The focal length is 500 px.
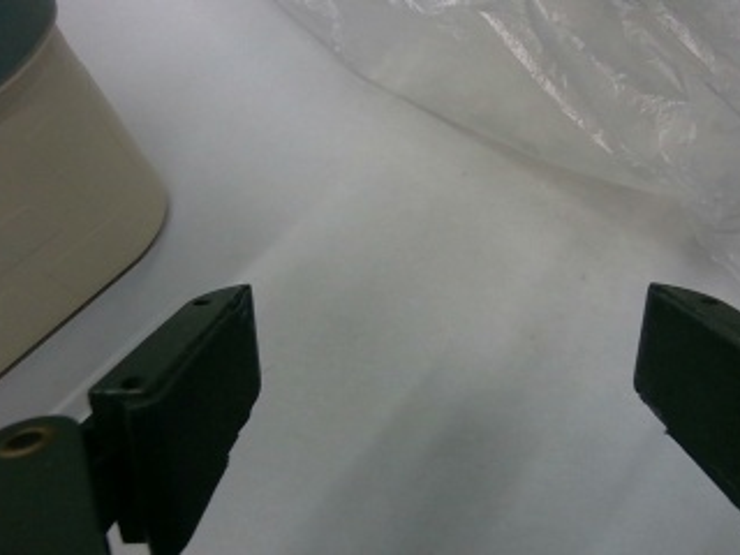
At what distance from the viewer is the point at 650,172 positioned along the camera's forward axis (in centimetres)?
16.2

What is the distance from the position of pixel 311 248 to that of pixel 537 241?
7.5 cm

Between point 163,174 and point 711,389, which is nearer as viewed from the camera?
point 711,389

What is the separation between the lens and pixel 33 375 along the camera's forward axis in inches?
6.54

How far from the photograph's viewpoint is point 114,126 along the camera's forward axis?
15.9cm

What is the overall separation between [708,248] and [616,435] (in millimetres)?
67

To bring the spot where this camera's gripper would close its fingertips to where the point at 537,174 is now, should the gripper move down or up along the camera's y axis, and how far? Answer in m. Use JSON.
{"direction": "up", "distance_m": 0.042}

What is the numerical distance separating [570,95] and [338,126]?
0.09 meters

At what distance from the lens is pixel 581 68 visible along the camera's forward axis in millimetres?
192

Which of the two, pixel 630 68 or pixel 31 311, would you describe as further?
pixel 630 68

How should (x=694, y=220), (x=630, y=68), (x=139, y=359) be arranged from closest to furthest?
(x=139, y=359)
(x=694, y=220)
(x=630, y=68)

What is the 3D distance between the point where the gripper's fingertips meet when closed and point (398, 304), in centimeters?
4.5

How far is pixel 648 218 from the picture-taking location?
0.505ft

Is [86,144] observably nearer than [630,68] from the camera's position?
Yes

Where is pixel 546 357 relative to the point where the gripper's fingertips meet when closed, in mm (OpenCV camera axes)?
(31, 16, 27)

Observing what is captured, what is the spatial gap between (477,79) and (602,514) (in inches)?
6.32

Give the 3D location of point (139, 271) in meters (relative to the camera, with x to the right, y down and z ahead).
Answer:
(-0.080, -0.002, 0.180)

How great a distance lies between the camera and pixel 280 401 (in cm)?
14.7

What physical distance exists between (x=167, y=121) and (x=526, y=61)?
0.501 ft

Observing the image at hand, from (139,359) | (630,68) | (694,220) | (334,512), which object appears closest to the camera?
(139,359)

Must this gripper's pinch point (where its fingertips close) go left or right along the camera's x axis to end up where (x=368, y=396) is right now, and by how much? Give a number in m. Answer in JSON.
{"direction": "left", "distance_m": 0.019}

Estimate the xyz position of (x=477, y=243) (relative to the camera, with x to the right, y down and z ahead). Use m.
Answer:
(0.035, -0.011, 0.161)

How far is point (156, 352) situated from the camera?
0.238ft

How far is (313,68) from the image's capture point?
0.22 metres

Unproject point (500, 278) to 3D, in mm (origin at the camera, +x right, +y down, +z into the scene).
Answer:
(41, 0, 153)

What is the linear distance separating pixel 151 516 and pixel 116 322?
119 mm

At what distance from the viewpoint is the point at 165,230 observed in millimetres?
188
